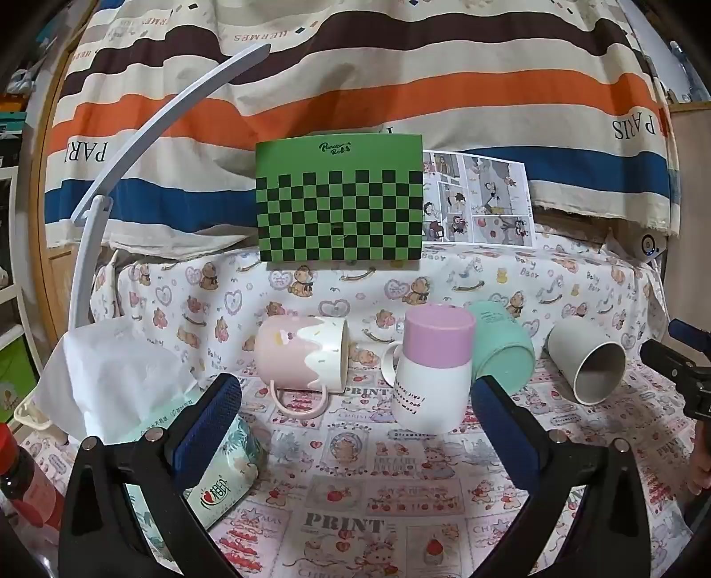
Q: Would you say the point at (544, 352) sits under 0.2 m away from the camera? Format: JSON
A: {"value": false}
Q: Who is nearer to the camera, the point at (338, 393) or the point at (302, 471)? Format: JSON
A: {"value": "point at (302, 471)"}
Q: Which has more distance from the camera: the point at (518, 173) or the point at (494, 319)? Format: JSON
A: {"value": "point at (518, 173)"}
